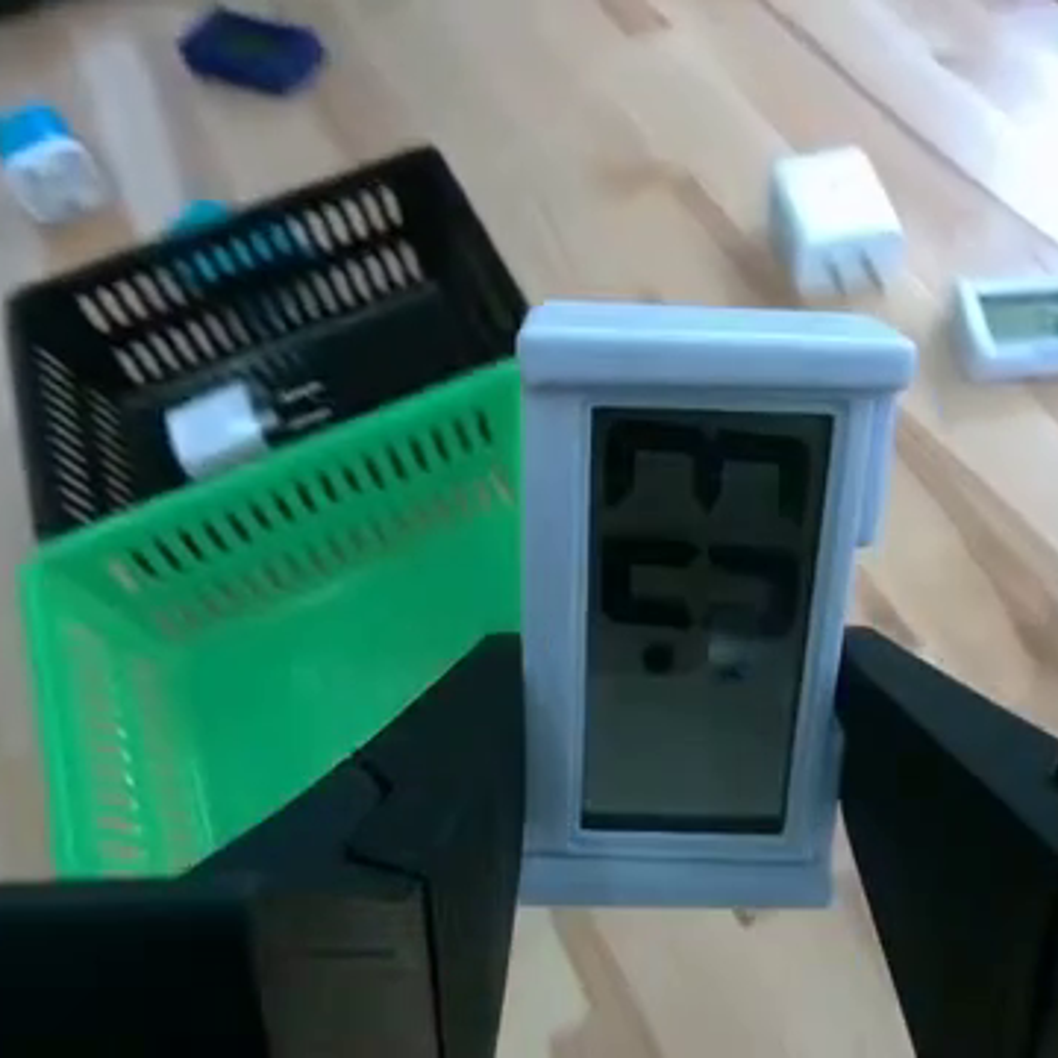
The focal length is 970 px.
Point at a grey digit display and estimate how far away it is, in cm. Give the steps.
Location: (703, 474)
Opposite edges: (589, 618), (806, 624)
Span in pixels = √((806 − 589)² + (624 − 618)²) = 217 px
Actual span ≈ 2.1 cm
Distance = focal length × actual span ÷ span in pixels = 970 × 2.1 ÷ 217 = 9.4 cm
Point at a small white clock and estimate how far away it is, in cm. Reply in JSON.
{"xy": [1056, 324], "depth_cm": 32.9}
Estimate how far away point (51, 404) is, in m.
0.30
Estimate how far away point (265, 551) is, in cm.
28.7
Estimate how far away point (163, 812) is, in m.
0.25
